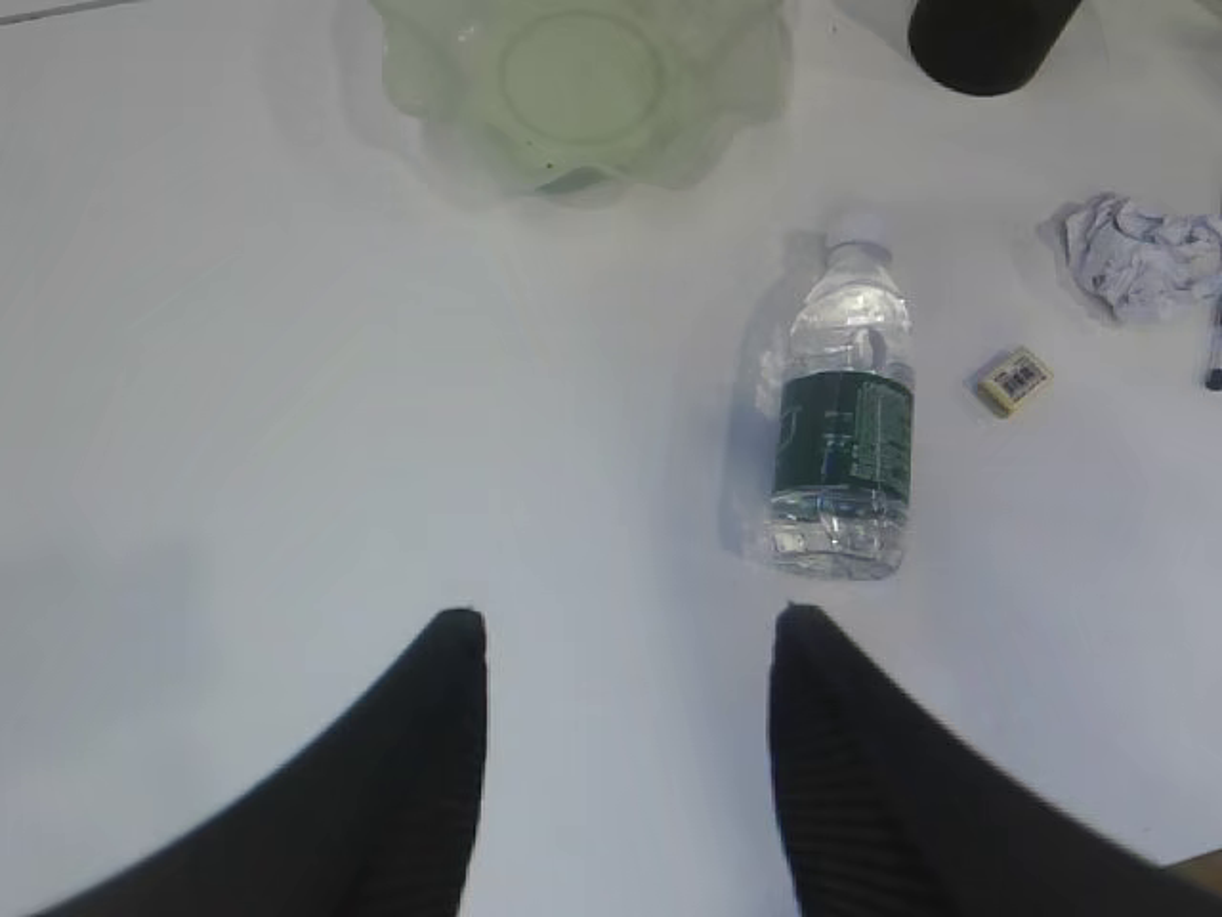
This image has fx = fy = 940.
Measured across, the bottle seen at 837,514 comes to 5.6cm.
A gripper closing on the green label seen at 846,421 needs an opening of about 5.6cm.
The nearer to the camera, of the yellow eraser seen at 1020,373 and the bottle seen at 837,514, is the bottle.
